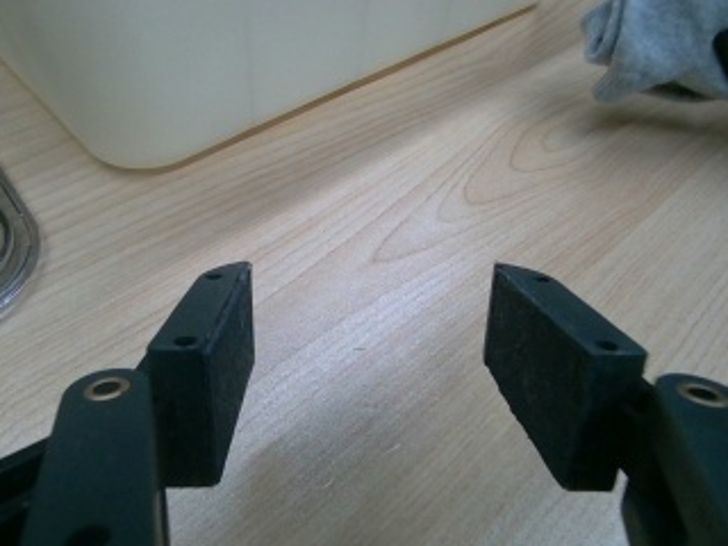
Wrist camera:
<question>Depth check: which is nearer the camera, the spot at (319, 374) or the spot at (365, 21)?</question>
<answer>the spot at (319, 374)</answer>
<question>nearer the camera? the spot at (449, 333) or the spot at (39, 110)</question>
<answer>the spot at (449, 333)</answer>
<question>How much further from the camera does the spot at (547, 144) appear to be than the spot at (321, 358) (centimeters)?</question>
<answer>7.6 cm</answer>
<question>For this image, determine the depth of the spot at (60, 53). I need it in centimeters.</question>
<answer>13.8 cm</answer>
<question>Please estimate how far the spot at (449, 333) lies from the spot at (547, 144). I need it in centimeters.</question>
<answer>10.9 cm</answer>
